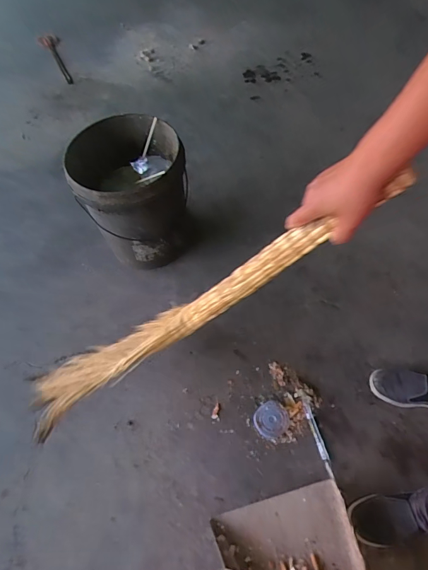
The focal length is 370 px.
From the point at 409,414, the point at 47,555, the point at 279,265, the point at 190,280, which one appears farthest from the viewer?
the point at 190,280

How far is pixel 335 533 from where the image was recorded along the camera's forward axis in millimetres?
793

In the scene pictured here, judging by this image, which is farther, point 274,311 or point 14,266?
point 14,266

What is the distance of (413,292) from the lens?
1.18 m

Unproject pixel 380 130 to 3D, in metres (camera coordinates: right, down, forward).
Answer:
(0.169, -0.156, 0.377)

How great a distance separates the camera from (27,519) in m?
0.90

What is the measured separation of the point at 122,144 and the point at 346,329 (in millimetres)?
879

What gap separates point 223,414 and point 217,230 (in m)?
0.60

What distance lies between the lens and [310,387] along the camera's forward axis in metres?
1.01

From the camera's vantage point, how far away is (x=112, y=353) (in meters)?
0.80

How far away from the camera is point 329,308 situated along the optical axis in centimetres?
114.6

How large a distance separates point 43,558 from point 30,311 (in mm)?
651

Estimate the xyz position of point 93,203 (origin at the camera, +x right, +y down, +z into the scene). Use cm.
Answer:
(-30.8, -21.0, 95.8)

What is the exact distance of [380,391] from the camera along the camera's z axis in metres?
0.96

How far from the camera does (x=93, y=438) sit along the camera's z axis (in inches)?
38.65

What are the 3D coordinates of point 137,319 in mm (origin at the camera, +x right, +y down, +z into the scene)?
(-236, 107, 1157)

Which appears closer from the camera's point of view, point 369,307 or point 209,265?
point 369,307

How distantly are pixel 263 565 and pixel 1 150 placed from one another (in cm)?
182.9

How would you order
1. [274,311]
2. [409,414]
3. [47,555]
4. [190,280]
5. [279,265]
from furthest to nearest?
[190,280], [274,311], [409,414], [47,555], [279,265]

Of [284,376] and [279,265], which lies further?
[284,376]

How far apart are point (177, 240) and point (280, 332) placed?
0.42 meters

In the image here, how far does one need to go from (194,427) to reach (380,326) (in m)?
0.62

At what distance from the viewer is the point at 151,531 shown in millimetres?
874
